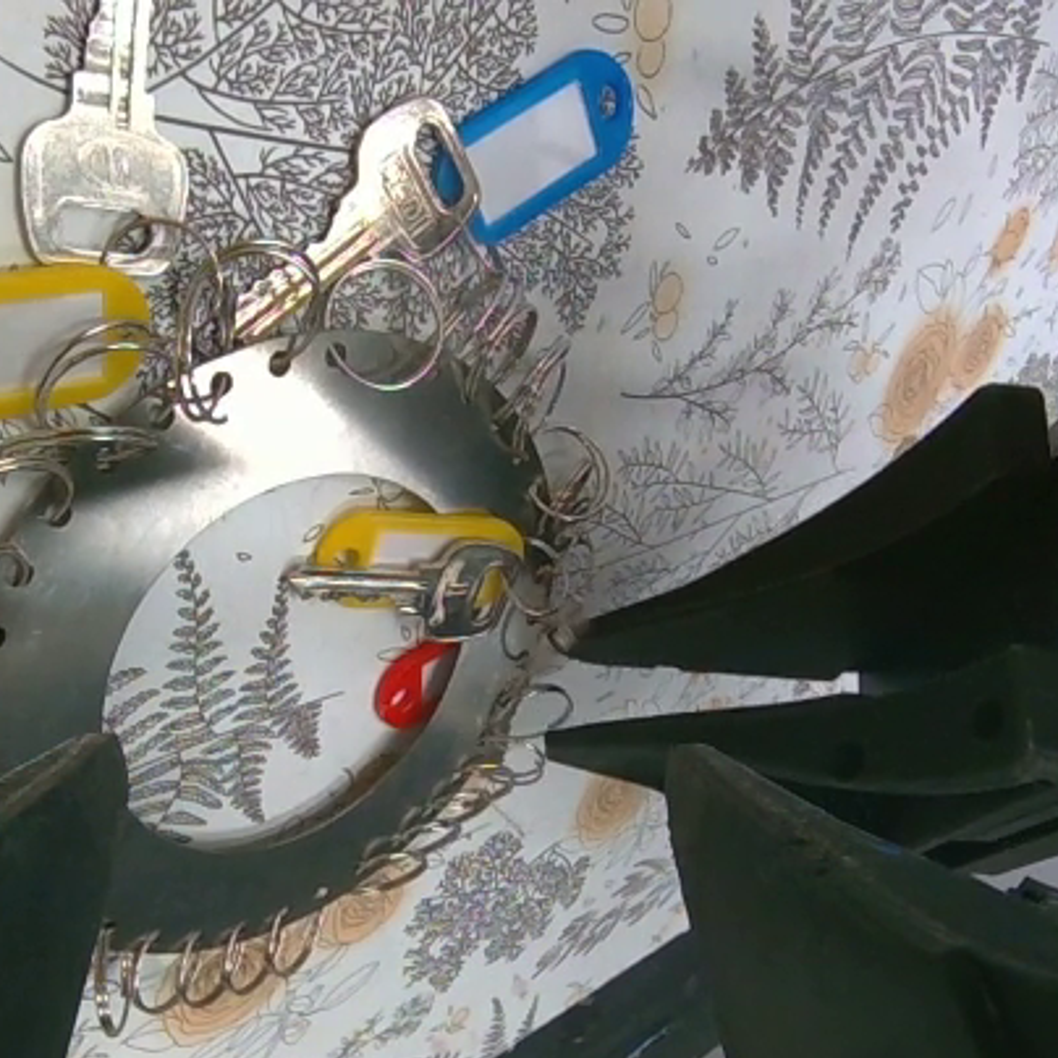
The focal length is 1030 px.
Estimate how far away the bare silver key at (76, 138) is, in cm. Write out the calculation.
True span ≈ 2.0 cm
Edges: (24, 138), (163, 138)
Span in pixels = 163 - 24 = 139 px
Depth = focal length * true span / span in pixels = 1030 * 2.0 / 139 = 14.8 cm
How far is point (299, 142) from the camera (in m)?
0.164
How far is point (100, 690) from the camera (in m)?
0.187
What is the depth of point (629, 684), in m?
0.311
